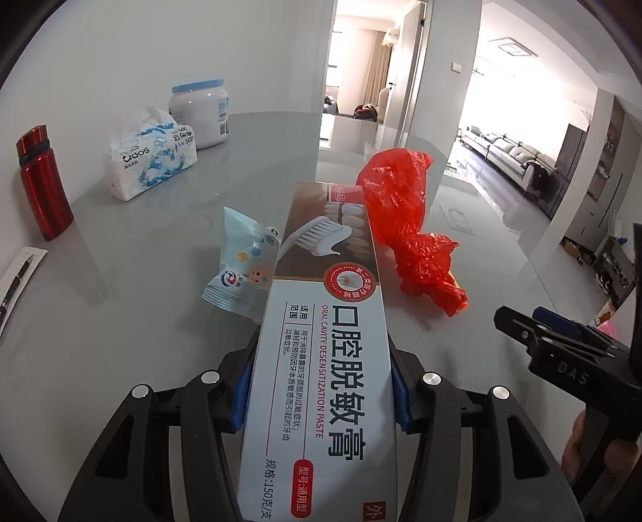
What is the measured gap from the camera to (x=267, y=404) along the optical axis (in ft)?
0.24

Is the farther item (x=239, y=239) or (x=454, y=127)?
(x=454, y=127)

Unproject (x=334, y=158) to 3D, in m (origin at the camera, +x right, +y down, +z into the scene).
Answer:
(0.027, -0.224, 0.460)

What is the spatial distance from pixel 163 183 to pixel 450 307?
1.435 feet

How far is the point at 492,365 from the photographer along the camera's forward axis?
0.17 m

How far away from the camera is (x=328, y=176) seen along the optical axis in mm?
387

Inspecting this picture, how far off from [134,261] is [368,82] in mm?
6105

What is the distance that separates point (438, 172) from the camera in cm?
49.8

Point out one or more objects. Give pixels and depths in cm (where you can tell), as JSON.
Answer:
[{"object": "tissue pack", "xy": [150, 160], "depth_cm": 28.9}, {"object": "glass desk", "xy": [140, 261]}, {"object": "light blue wipes packet", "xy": [240, 264], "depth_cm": 16.4}, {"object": "crumpled red plastic bag", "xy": [405, 229], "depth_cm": 20.6}, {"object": "red bottle", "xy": [43, 183]}, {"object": "toothpaste box", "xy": [321, 361], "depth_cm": 8.8}]

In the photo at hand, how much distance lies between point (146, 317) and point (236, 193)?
0.21 meters

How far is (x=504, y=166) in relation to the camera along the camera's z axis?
137.91 inches

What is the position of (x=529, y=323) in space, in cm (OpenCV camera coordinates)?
(14.3, 3.7, 12.1)

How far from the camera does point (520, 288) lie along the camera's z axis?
24.3 centimetres

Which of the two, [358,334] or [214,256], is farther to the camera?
[214,256]

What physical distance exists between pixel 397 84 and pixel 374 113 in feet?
4.07

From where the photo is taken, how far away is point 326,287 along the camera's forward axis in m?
0.11

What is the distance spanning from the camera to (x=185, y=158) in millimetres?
353

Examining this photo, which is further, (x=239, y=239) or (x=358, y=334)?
(x=239, y=239)
